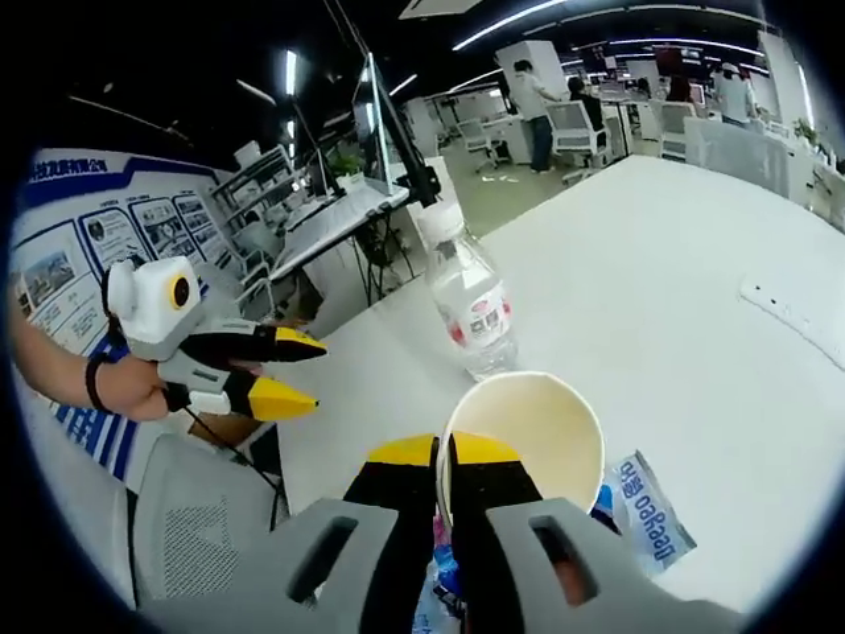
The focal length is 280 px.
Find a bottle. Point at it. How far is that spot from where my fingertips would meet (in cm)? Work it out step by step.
Where the fingertips would meet: at (459, 422), depth ≈ 12.8 cm
Bottle: at (468, 289), depth ≈ 19.8 cm
Ahead = object depth - fingertip depth = 19.8 - 12.8 = 7.0 cm
Right of the fingertips ≈ 1.1 cm
Down from the fingertips ≈ -6.9 cm
Total distance = √(ahead² + right² + down²) = √(7.0² + 1.1² + (-6.9)²) = 9.9 cm
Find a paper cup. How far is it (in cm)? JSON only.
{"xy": [530, 410], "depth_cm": 11.1}
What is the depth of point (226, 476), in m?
0.199
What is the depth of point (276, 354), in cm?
21.3
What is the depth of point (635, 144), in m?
3.086
